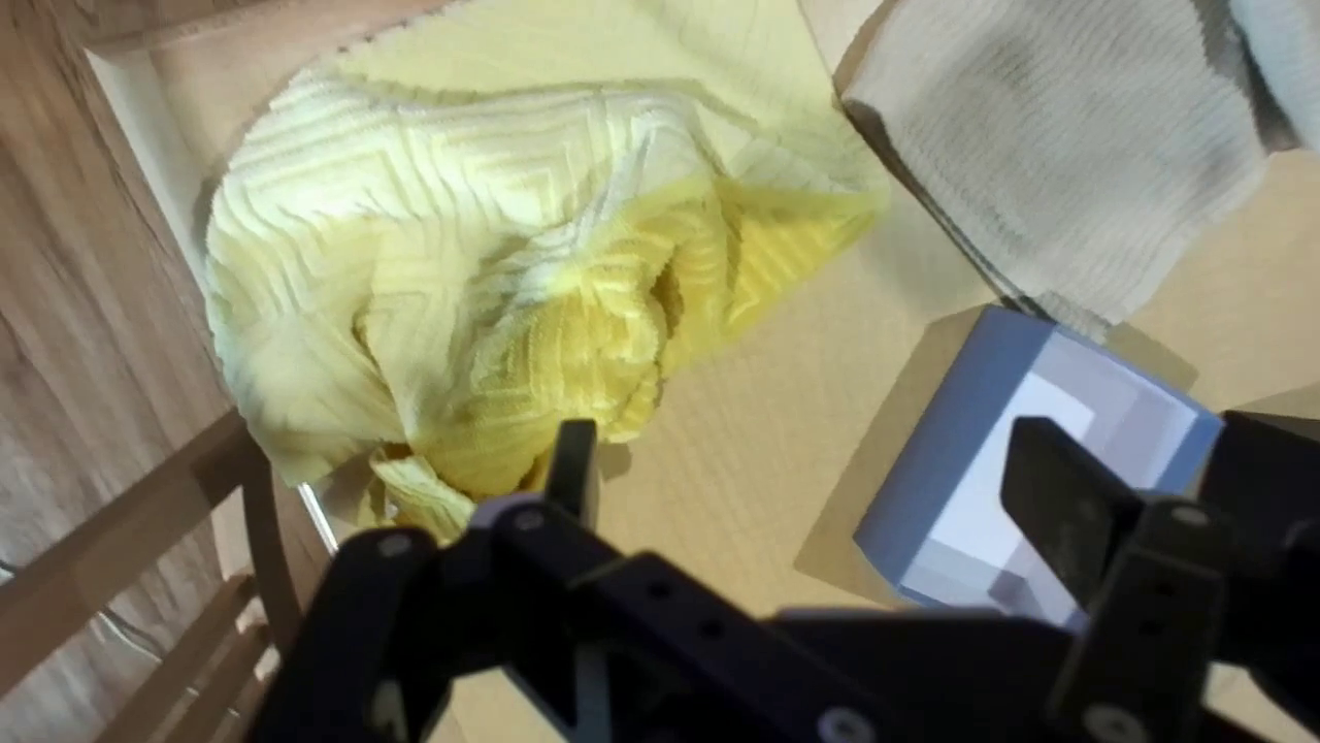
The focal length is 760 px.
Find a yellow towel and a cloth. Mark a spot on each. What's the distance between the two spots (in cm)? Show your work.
Yellow towel: pixel (533, 192), depth ≈ 33.3 cm
Cloth: pixel (1079, 117), depth ≈ 38.8 cm
Gap in the image plane ≈ 27.5 cm
Depth gap = 38.8 − 33.3 = 5.5 cm
Total distance = √(gap in the image plane² + depth gap²) = √(27.5² + 5.5²) = 28.0 cm
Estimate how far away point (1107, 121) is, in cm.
39.1
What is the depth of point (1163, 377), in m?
0.450
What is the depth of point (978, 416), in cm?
38.7
